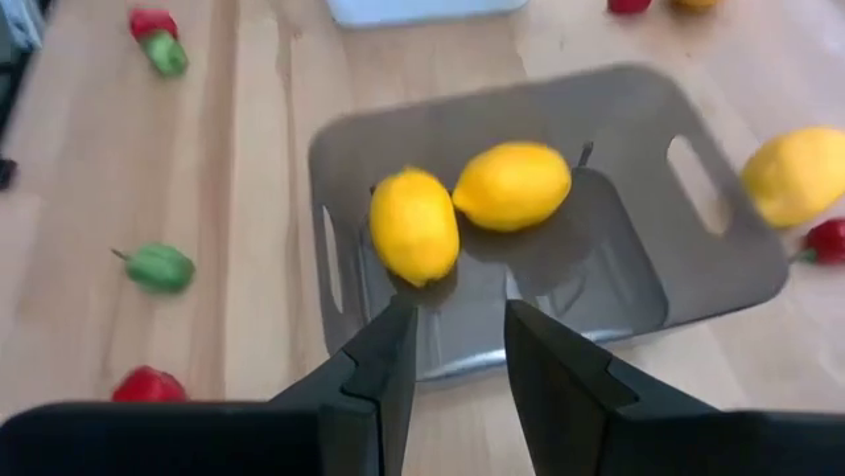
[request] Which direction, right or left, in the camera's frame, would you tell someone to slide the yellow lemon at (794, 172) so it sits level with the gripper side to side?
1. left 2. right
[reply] 1.
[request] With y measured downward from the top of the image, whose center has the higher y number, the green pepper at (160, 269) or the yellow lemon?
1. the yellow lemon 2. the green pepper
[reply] 2.
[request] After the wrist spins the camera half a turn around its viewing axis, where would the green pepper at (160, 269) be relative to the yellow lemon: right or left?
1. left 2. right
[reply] 2.
